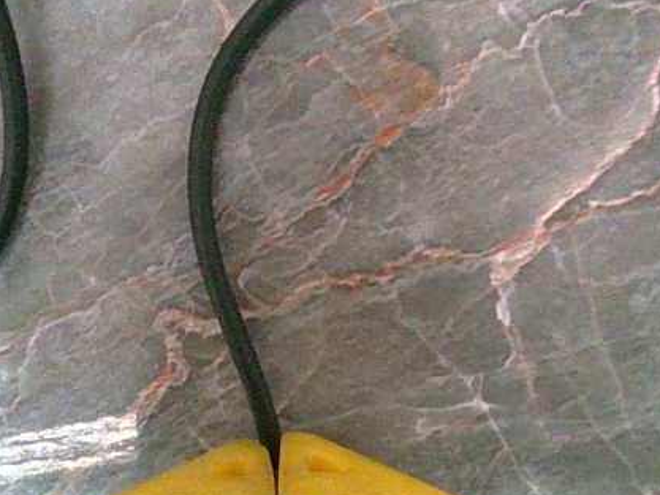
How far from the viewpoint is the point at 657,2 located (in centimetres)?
8.0

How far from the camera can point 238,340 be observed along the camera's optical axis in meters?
0.087

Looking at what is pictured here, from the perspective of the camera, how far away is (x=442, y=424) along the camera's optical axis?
0.303 feet

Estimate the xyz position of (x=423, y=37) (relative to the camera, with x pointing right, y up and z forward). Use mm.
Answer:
(12, 27, 80)

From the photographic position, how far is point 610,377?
0.298 ft

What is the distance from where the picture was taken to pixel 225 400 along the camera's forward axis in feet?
0.299

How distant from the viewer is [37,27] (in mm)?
79

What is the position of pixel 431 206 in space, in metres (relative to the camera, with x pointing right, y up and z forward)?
(0.014, 0.006, 0.085)

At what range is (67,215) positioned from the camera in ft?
0.278

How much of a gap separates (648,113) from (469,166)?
0.077 feet

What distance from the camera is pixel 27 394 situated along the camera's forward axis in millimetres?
91

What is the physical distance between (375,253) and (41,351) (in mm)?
51

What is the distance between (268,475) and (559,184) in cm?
5.4

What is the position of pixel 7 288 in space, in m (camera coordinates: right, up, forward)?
(-0.047, -0.006, 0.087)

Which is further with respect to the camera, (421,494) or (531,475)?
(531,475)

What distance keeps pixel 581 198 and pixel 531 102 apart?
0.048ft

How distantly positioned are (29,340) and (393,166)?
0.059 m

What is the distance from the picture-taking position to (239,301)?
0.088m

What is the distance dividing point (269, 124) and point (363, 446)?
0.049 meters
